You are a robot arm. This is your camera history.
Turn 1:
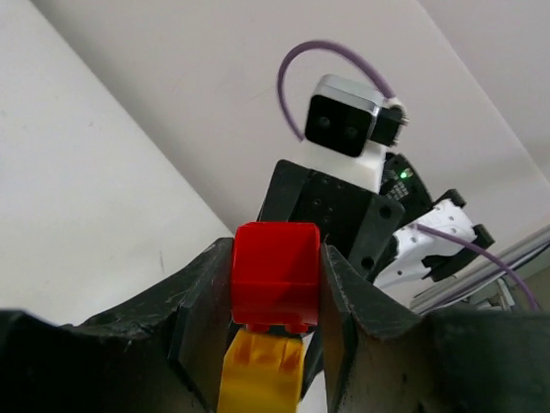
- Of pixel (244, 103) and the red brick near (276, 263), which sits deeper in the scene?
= pixel (244, 103)
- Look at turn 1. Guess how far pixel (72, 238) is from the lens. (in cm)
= 51.2
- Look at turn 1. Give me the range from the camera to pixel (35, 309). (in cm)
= 41.9
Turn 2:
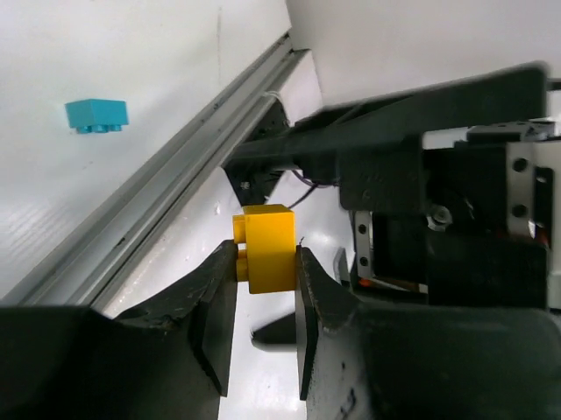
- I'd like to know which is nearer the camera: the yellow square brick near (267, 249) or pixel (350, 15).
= yellow square brick near (267, 249)
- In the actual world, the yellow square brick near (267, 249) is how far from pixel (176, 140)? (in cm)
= 29.0
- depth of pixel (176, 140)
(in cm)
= 38.3
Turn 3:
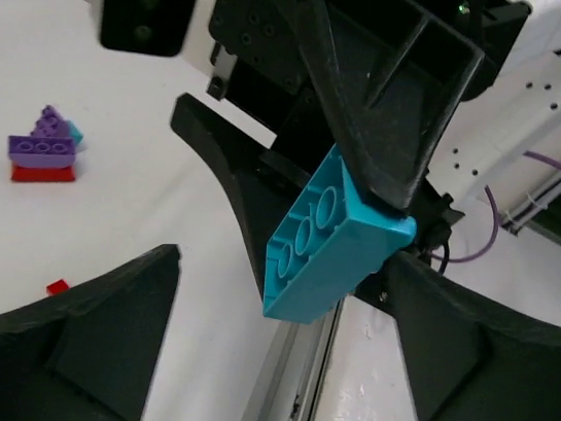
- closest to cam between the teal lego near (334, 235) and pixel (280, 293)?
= teal lego near (334, 235)
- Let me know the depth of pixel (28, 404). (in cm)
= 7.1
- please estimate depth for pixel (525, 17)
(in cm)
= 25.4
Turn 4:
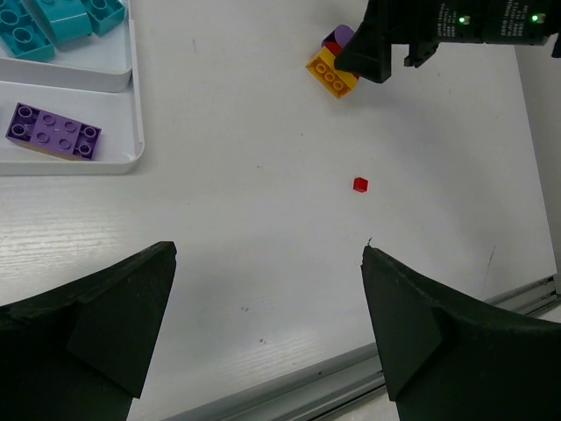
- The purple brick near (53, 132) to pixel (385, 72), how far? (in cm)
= 32.8
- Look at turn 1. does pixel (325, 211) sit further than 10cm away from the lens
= yes
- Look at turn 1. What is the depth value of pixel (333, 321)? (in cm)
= 8.9
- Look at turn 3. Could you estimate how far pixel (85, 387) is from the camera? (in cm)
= 8.9
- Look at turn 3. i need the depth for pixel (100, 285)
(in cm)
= 10.5
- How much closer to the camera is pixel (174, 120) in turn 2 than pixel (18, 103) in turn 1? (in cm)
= 21.4
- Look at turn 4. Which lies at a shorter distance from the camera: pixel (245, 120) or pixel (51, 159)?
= pixel (51, 159)
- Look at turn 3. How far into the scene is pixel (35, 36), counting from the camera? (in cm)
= 64.8
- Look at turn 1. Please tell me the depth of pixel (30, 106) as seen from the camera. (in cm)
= 60.0
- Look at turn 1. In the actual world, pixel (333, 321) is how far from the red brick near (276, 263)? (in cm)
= 5.4
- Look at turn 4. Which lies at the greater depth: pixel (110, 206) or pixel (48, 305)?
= pixel (110, 206)
